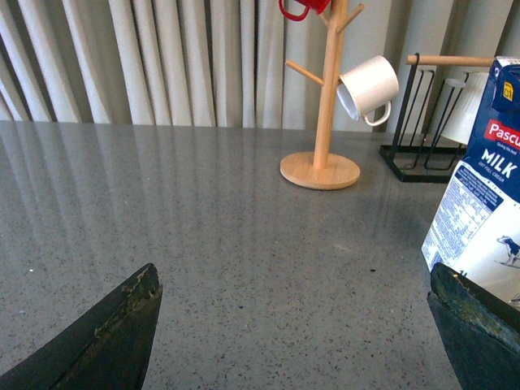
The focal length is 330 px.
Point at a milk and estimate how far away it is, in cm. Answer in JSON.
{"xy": [487, 204], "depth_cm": 25.6}
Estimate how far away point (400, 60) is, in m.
0.664
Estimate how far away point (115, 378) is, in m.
0.075
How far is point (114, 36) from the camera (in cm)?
65.8
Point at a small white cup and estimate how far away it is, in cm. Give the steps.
Position in the image: (367, 88)
Edge pixels: (344, 107), (397, 80)
Apparent size = sqrt((397 - 344)^2 + (107 - 80)^2) = 59 px
True size: about 8.4 cm
Depth = focal length * true size / apparent size = 330 * 8.4 / 59 = 47.0 cm
